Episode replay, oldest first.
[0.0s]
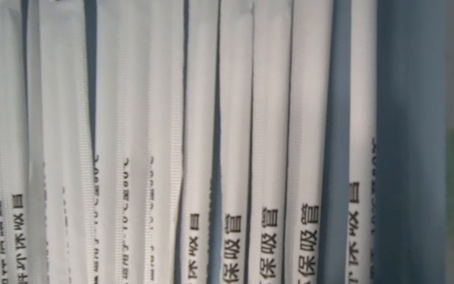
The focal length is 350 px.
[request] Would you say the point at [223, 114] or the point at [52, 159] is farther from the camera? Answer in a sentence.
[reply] Of the point at [223, 114] and the point at [52, 159], the one sitting further away is the point at [52, 159].
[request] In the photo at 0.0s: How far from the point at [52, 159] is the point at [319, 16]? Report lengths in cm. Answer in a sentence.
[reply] The segment joining the point at [319, 16] and the point at [52, 159] has a length of 10.9 cm.
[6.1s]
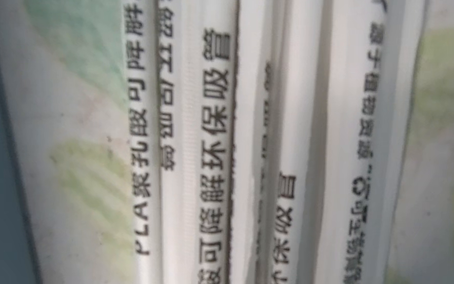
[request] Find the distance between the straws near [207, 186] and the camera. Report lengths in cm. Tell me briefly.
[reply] The depth of the straws near [207, 186] is 8.8 cm.
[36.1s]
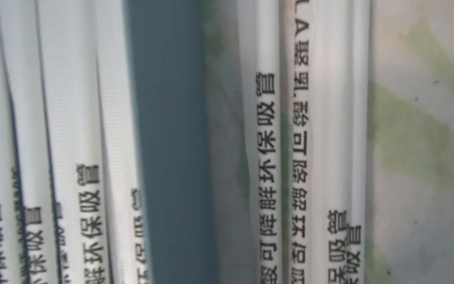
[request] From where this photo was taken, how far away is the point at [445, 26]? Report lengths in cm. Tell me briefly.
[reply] The depth at the point at [445, 26] is 8.5 cm.
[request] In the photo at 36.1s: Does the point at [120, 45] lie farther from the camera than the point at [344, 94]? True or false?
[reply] True
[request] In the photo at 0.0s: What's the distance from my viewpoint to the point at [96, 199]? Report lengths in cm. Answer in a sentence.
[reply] The distance from the camera to the point at [96, 199] is 14.0 cm.
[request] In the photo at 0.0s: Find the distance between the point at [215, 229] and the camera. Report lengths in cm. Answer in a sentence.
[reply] The distance between the lens and the point at [215, 229] is 12.0 cm.
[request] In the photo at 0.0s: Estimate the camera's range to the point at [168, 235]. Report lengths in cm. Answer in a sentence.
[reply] Seen from the camera, the point at [168, 235] lies at a depth of 12.5 cm.
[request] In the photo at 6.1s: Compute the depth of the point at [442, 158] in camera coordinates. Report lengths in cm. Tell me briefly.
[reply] The depth at the point at [442, 158] is 7.4 cm.
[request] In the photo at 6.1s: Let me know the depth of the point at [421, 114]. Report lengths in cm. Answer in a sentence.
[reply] The camera is separated from the point at [421, 114] by 7.6 cm.
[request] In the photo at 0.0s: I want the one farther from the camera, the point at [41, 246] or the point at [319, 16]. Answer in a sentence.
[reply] Of the two, the point at [41, 246] and the point at [319, 16], the farther is the point at [41, 246].
